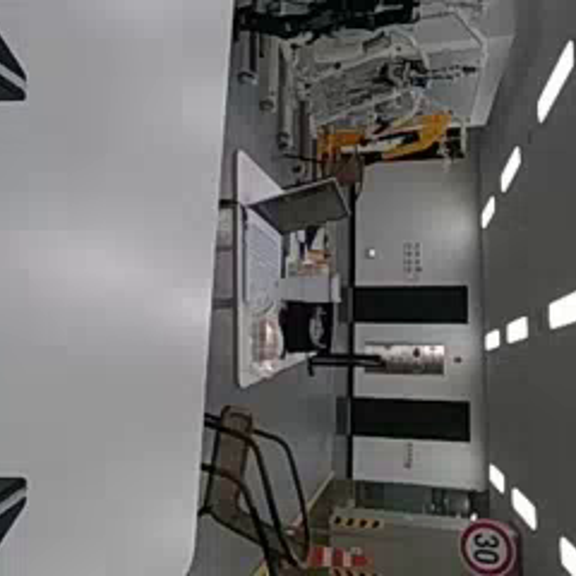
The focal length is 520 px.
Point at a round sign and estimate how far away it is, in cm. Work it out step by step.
Pixel: (486, 538)
Edges: (462, 548), (514, 548)
Apparent size = 514 - 462 = 52 px
Actual size ≈ 43.3 cm
Depth = focal length · actual size / apparent size = 520 · 43.3 / 52 = 433.0 cm
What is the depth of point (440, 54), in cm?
635.8
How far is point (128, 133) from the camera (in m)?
0.523
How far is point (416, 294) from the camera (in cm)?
921.7
